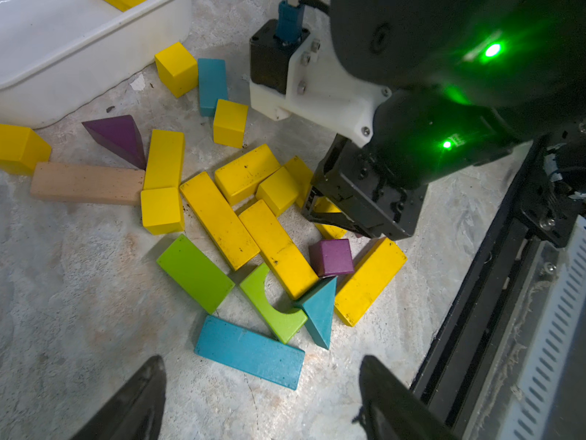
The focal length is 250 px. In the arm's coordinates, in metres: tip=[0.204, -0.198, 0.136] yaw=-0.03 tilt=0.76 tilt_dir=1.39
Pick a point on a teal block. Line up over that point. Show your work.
Teal block: at (228, 344)
Where the gripper would land: (242, 329)
Gap right in the picture ≈ -0.011 m
Gap up in the picture ≈ -0.010 m
Picture right, in the arm's axes = (cos(yaw), sin(yaw)) = (cos(-0.03), sin(-0.03)) = (1.000, -0.030)
Picture up, in the arm's axes = (-sin(yaw), cos(yaw)) = (0.030, 1.000)
Move = gap right × picture right + gap up × picture up = -0.011 × (1.000, -0.030) + (-0.010) × (0.030, 1.000) = (-0.011, -0.010) m
Goal = tip + move = (0.204, -0.198) + (-0.011, -0.010) = (0.193, -0.208) m
Length of the move = √((-0.011)² + (-0.010)²) = 0.015 m
Already lined up (within 0.02 m)? 0.015 < 0.02, so yes
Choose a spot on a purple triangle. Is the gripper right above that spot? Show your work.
Purple triangle: at (114, 132)
Where the gripper would land: (242, 329)
Gap right in the picture ≈ -0.117 m
Gap up in the picture ≈ 0.156 m
Picture right, in the arm's axes = (cos(yaw), sin(yaw)) = (cos(-0.03), sin(-0.03)) = (1.000, -0.030)
Picture up, in the arm's axes = (-sin(yaw), cos(yaw)) = (0.030, 1.000)
Move = gap right × picture right + gap up × picture up = -0.117 × (1.000, -0.030) + 0.156 × (0.030, 1.000) = (-0.112, 0.160) m
Goal = tip + move = (0.204, -0.198) + (-0.112, 0.160) = (0.092, -0.038) m
Length of the move = √((-0.112)² + 0.160²) = 0.195 m
Lined up (within 0.02 m)? 0.195 ≥ 0.02, so no
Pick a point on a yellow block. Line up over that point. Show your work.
Yellow block: at (282, 255)
Where the gripper would land: (242, 329)
Gap right in the picture ≈ 0.035 m
Gap up in the picture ≈ 0.059 m
Picture right, in the arm's axes = (cos(yaw), sin(yaw)) = (cos(-0.03), sin(-0.03)) = (1.000, -0.030)
Picture up, in the arm's axes = (-sin(yaw), cos(yaw)) = (0.030, 1.000)
Move = gap right × picture right + gap up × picture up = 0.035 × (1.000, -0.030) + 0.059 × (0.030, 1.000) = (0.037, 0.058) m
Goal = tip + move = (0.204, -0.198) + (0.037, 0.058) = (0.241, -0.140) m
Length of the move = √(0.037² + 0.058²) = 0.069 m
Already lined up (within 0.02 m)? 0.069 ≥ 0.02, so no
